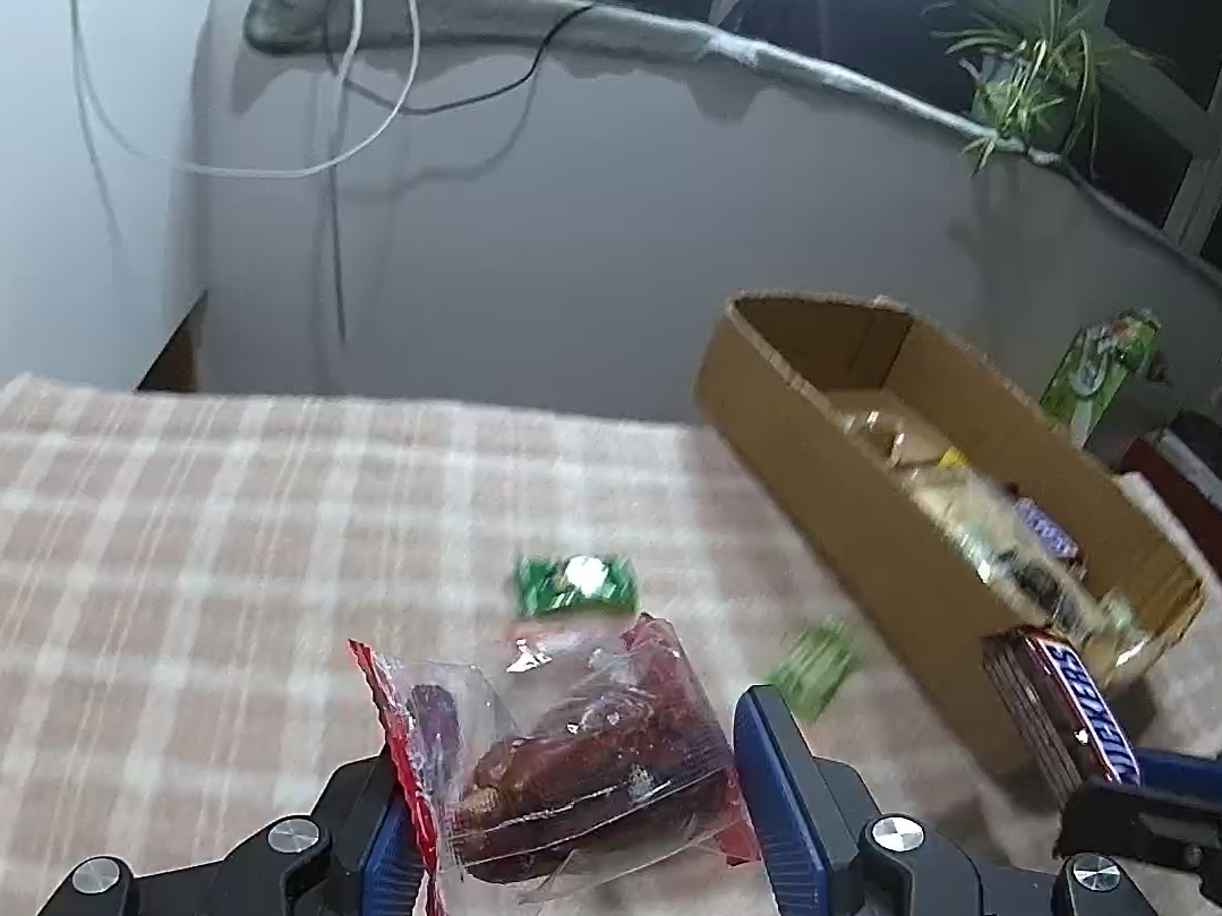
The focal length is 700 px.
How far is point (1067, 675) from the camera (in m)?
0.154
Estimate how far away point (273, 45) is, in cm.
45.7
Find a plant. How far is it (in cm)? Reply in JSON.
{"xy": [1034, 68], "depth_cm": 51.7}
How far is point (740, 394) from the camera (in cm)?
32.5
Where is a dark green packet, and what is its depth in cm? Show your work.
Pixel: (549, 583)
Opposite edges: (517, 587), (634, 583)
Apparent span = √((634 − 517)² + (587 − 583)²) = 117 px
Real span ≈ 4.4 cm
Depth = focal length × real span ÷ apparent span = 700 × 4.4 ÷ 117 = 26.3 cm
